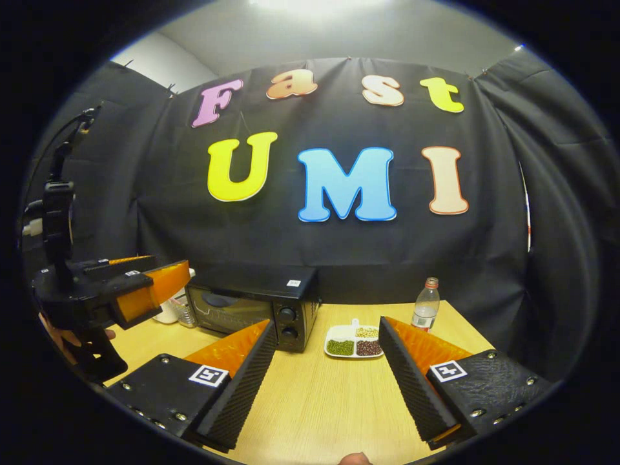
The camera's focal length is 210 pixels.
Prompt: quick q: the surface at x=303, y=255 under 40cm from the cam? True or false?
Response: false

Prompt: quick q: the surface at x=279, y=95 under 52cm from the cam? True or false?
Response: false

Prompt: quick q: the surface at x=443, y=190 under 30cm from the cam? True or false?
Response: false

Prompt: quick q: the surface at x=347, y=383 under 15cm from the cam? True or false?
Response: false

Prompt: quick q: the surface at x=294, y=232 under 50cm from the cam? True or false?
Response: false

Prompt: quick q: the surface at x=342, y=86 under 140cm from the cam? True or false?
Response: true

